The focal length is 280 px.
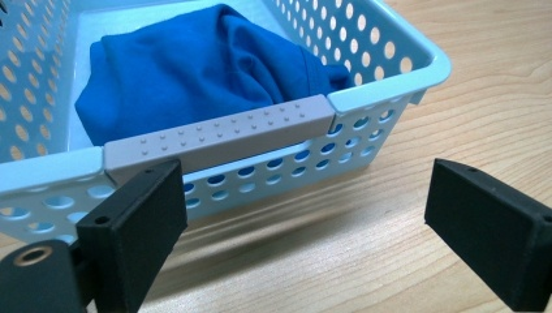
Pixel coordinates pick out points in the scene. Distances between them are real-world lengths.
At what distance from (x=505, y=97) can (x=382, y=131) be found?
0.549ft

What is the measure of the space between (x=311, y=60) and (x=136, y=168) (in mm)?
119

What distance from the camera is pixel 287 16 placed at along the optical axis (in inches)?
10.57

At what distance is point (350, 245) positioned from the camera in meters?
0.159

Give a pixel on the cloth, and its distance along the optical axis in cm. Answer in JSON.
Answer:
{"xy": [197, 72], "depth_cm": 13.5}

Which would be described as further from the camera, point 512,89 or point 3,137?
point 512,89

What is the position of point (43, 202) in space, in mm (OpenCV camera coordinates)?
(-86, 17, 104)

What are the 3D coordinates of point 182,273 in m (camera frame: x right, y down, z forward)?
(-0.049, 0.061, 0.147)

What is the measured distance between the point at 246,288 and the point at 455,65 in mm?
271

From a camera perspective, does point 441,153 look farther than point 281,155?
Yes

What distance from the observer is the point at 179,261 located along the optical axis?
0.150 m

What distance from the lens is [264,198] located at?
0.572ft

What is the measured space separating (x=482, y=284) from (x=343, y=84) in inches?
5.49

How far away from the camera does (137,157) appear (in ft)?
0.289

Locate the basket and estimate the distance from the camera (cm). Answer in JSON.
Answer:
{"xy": [383, 85], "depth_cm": 11.4}

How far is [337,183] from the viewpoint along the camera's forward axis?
0.184 metres

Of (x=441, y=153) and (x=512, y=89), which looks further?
(x=512, y=89)

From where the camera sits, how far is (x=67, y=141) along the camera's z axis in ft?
0.620

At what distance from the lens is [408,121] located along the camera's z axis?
220 mm
